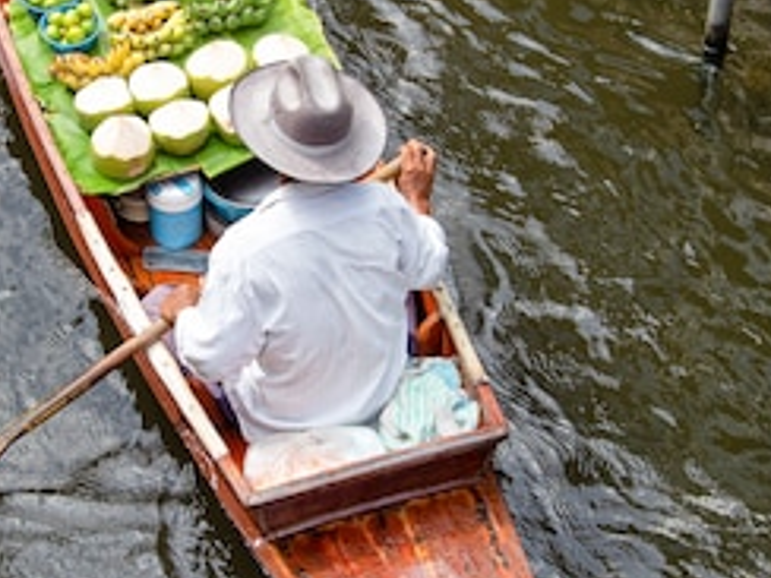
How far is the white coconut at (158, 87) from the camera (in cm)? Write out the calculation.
Edge pixels: (130, 95), (184, 71)
Physical size ~ 29.7 cm
Apparent size = sqrt((184 - 130)**2 + (95 - 71)**2) = 59 px
Focal length ~ 1640 px
Depth = focal length * physical size / apparent size = 1640 * 29.7 / 59 = 825.6 cm
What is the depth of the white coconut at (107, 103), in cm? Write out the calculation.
Edge pixels: (76, 112), (129, 89)
Physical size ~ 29.4 cm
Apparent size = sqrt((129 - 76)**2 + (112 - 89)**2) = 58 px
Depth = focal length * physical size / apparent size = 1640 * 29.4 / 58 = 831.3 cm
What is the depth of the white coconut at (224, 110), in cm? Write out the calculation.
Edge pixels: (223, 85), (225, 139)
Physical size ~ 26.9 cm
Apparent size = sqrt((225 - 223)**2 + (139 - 85)**2) = 54 px
Depth = focal length * physical size / apparent size = 1640 * 26.9 / 54 = 817.0 cm
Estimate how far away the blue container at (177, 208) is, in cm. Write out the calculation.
Edge pixels: (175, 176), (175, 252)
Physical size ~ 37.5 cm
Apparent size = 252 - 176 = 76 px
Depth = focal length * physical size / apparent size = 1640 * 37.5 / 76 = 809.2 cm
